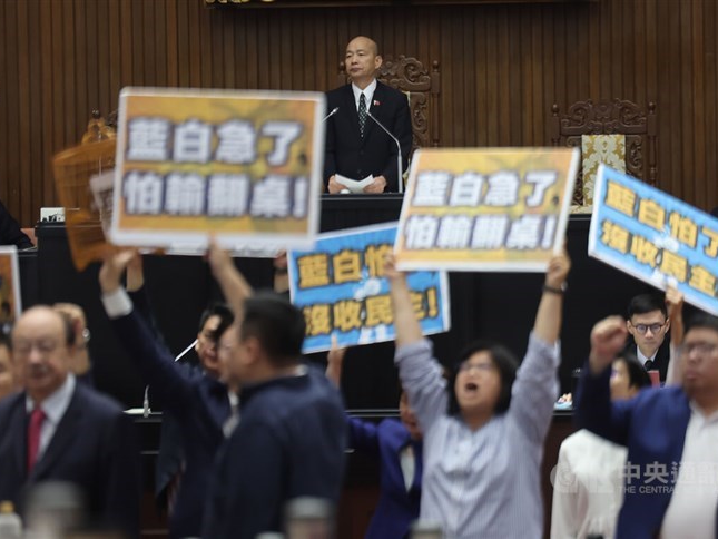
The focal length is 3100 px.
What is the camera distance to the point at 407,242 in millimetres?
9250

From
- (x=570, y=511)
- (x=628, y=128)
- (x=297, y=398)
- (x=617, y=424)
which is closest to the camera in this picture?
(x=297, y=398)

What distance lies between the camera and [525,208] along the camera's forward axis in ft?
29.8

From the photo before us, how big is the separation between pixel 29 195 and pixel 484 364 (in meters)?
13.2

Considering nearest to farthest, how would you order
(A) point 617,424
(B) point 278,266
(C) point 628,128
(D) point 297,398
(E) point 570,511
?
1. (D) point 297,398
2. (A) point 617,424
3. (E) point 570,511
4. (B) point 278,266
5. (C) point 628,128

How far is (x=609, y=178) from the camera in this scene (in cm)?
952

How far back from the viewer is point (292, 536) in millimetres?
5652

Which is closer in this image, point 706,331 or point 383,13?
point 706,331

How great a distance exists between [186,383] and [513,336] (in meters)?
6.40

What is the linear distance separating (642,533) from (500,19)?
521 inches

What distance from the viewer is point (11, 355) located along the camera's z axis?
897 centimetres

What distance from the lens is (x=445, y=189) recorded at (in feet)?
30.6

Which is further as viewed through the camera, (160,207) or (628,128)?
(628,128)

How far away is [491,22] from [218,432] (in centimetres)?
1307

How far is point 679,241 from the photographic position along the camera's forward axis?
9657 mm

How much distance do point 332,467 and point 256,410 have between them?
0.82ft

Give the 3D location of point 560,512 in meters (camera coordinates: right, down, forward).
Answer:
(0.72, 0.87, 11.04)

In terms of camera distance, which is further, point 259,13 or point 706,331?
point 259,13

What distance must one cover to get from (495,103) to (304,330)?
14.2 metres

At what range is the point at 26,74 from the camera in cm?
2164

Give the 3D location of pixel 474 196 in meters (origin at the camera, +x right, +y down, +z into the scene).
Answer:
(0.35, -0.22, 9.27)

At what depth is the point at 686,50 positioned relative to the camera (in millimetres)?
21345

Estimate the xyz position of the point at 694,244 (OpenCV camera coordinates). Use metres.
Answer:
(1.05, -0.08, 9.74)
